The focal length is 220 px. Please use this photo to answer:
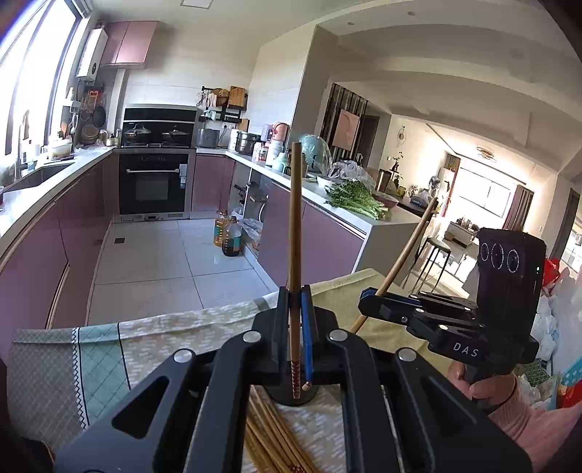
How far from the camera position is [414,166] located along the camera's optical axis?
5.008m

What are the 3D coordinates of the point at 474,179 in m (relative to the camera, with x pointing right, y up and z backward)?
(5.187, 1.608, -4.718)

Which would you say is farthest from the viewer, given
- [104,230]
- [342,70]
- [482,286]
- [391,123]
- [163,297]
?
[391,123]

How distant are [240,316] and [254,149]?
1.901 meters

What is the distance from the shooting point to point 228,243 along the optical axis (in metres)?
1.871

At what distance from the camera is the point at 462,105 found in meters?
2.183

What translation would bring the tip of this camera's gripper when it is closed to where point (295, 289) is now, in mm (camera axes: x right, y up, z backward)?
(2, 6, 13)

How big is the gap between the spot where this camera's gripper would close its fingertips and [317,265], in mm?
996

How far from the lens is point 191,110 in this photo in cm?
213.4

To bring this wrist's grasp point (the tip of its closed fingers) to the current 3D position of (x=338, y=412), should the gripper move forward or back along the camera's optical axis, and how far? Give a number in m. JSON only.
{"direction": "forward", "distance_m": 0.114}

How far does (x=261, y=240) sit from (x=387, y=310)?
5.067ft

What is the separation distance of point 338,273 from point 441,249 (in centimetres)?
179.7

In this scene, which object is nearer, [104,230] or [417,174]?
[104,230]

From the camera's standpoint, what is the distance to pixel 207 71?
2.064 m

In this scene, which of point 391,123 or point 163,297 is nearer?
point 163,297

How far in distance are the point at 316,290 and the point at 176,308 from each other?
3.639 ft

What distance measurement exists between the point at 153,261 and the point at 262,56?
8.740ft

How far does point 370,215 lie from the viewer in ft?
2.988

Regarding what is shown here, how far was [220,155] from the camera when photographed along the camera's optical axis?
219.8 cm

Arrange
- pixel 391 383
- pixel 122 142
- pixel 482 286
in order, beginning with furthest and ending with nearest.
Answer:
pixel 122 142, pixel 482 286, pixel 391 383

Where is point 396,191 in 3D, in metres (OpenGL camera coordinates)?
(1.207, 0.510, -2.387)

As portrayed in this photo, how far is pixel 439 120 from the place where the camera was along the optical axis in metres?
3.259

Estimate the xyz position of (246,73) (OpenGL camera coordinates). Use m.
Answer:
(-0.613, 2.126, -2.347)

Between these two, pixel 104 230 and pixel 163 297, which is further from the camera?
pixel 104 230

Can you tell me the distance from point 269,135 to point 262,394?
2.009m

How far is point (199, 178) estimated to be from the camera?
219.0 cm

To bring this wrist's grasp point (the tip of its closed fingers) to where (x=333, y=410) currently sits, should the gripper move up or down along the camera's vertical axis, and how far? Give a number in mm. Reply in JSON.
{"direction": "down", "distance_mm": 219}
